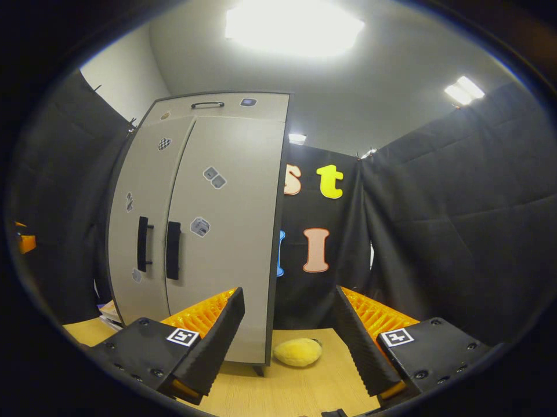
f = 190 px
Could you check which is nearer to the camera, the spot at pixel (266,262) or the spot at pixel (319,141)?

spot at pixel (266,262)

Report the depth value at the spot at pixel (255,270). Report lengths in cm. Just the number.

36

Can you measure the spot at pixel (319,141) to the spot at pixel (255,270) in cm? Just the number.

127

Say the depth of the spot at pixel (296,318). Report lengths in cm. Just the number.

91

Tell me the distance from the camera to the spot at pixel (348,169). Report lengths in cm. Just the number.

123

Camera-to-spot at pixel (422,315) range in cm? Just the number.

50

